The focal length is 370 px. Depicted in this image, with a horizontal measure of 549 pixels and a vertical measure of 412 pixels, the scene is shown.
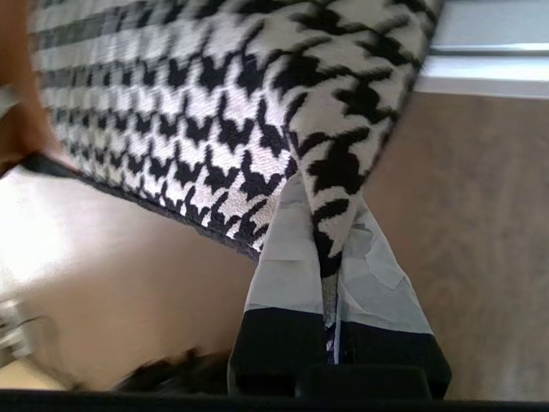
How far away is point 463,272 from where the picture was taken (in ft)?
1.326

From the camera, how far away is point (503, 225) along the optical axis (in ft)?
1.209

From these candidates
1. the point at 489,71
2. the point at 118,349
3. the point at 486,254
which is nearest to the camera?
the point at 489,71

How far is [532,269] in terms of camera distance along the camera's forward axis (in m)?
0.366

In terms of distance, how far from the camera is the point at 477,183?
370 millimetres

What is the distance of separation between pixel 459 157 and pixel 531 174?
0.217 ft

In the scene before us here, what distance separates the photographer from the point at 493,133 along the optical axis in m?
0.350

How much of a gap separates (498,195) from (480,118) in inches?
3.14

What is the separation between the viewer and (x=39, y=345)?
1.261m

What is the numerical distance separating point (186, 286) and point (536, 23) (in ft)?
2.020

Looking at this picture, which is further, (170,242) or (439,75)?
(170,242)

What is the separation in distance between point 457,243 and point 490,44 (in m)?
0.209

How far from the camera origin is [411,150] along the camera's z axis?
39.6 cm

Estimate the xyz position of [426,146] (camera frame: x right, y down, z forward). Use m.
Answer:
(0.162, -0.064, 0.387)

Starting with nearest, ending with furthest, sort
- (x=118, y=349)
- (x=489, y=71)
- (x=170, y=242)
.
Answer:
(x=489, y=71) → (x=170, y=242) → (x=118, y=349)

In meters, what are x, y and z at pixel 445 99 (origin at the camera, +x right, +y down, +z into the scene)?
(0.172, -0.107, 0.364)

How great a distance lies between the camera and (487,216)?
1.227 feet

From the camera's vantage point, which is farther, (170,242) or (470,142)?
(170,242)

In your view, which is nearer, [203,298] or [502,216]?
[502,216]

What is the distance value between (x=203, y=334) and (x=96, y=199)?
0.353 metres

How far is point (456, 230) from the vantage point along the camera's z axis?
0.395 metres

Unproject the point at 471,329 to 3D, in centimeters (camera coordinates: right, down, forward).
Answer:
(22.8, 14.3, 41.8)

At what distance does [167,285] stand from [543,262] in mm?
602
